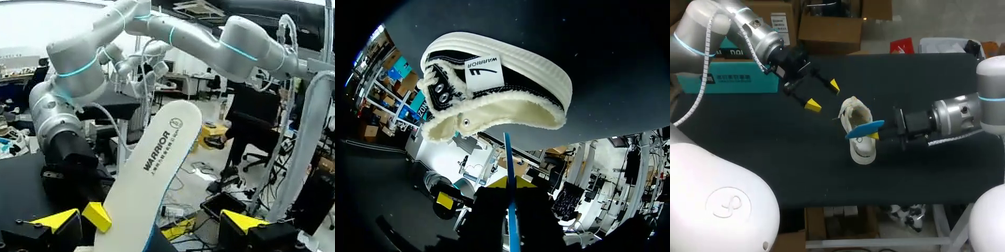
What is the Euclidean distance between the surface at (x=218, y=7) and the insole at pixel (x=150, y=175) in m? 5.49
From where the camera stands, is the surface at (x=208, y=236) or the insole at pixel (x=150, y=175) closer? insole at pixel (x=150, y=175)
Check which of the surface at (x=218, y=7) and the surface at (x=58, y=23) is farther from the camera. surface at (x=218, y=7)
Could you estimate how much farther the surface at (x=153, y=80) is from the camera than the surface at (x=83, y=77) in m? 1.46
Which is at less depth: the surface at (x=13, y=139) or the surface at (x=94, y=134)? surface at (x=13, y=139)
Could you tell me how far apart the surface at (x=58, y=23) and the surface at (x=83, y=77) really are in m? 4.58
